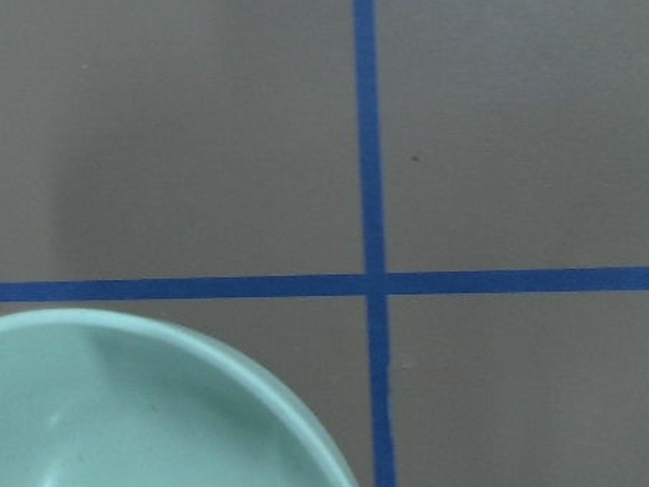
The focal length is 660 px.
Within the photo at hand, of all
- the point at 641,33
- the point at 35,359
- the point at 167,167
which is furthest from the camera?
the point at 167,167

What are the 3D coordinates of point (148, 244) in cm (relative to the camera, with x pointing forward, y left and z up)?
(32.8, 8.7, -0.1)

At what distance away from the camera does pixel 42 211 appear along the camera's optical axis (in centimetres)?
33.7

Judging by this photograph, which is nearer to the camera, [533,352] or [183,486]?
[183,486]

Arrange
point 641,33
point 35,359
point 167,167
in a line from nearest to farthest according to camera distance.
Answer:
point 35,359 → point 641,33 → point 167,167

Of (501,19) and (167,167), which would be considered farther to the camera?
(167,167)

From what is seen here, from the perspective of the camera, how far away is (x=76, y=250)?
33.4 cm

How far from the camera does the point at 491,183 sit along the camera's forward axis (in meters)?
0.301

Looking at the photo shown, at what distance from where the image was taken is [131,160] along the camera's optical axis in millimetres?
330

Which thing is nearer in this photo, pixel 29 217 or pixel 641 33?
pixel 641 33

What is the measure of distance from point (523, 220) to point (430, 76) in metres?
0.079

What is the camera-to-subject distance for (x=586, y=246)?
0.294m

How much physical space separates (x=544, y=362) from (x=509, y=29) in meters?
0.151

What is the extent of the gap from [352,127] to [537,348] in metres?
0.131

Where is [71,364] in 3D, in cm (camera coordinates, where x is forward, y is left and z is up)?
(18.7, 7.2, -3.4)

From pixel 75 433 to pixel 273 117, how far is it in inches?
6.95

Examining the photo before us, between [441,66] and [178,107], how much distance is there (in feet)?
0.422

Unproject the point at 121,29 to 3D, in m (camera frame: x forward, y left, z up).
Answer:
(0.331, 0.102, 0.108)

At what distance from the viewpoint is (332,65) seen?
313 mm

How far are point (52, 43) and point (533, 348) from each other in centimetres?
27.9

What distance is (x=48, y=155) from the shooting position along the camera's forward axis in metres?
0.337

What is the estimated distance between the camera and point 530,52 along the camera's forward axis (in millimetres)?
299

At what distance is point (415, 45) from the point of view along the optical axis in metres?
0.307
